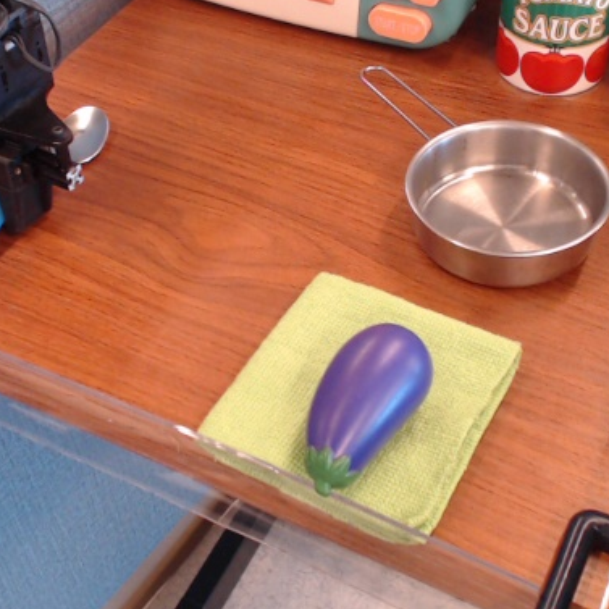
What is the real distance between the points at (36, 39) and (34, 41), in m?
0.001
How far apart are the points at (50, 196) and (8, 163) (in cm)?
4.0
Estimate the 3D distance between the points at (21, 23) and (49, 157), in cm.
6.3
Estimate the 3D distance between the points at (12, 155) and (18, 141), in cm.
0.8
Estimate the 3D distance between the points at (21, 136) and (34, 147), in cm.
1.9
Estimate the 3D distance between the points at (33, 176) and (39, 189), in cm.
2.6
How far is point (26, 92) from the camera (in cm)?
46.9
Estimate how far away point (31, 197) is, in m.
0.492
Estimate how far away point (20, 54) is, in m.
0.457
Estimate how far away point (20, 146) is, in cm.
46.3
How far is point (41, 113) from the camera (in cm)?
46.5
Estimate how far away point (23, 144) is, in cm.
46.4
